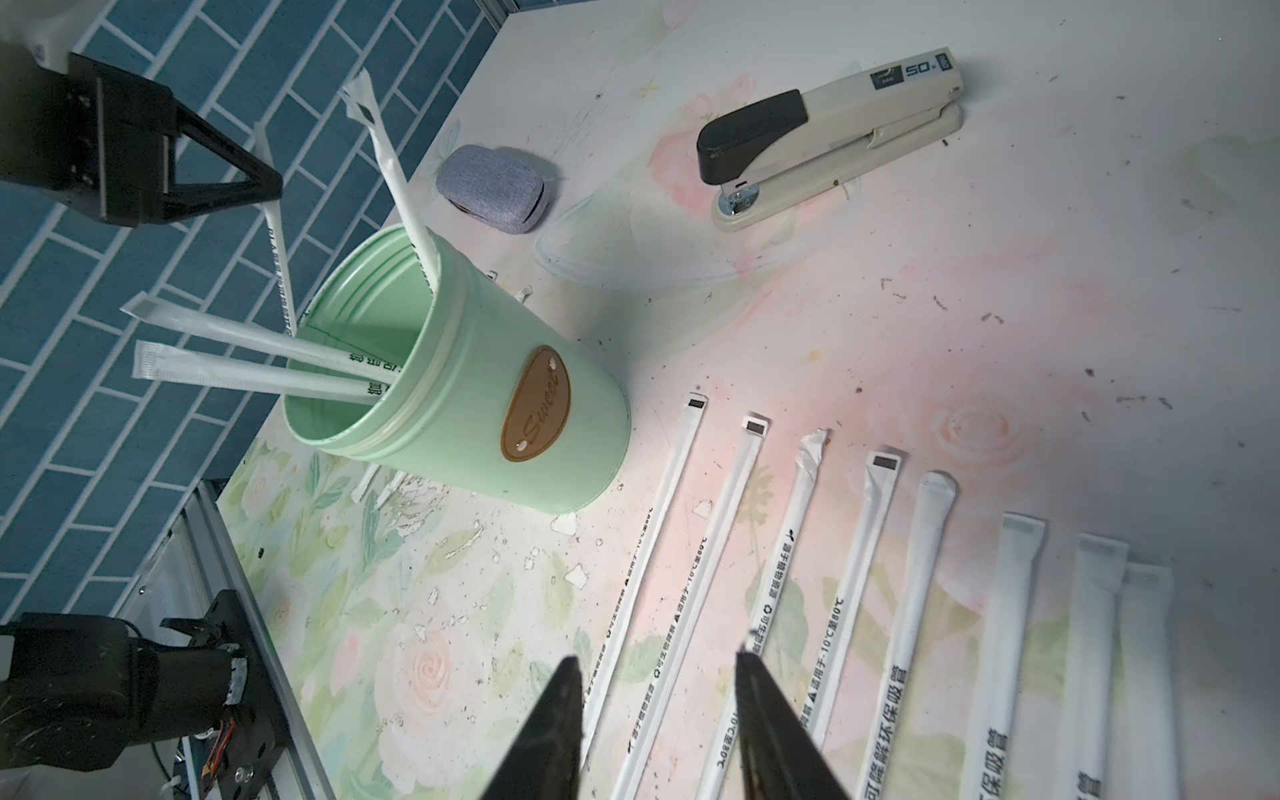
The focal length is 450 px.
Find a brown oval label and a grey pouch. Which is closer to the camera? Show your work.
Brown oval label: pixel (540, 401), depth: about 23.1 cm
Grey pouch: pixel (491, 185), depth: about 43.1 cm
Comparison: 23.1 < 43.1
Closer to the camera: brown oval label
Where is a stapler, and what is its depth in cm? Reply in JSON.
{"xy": [784, 148], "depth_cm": 27.4}
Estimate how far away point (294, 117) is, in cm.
53.7
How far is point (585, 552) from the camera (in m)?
0.295
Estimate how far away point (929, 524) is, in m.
0.215
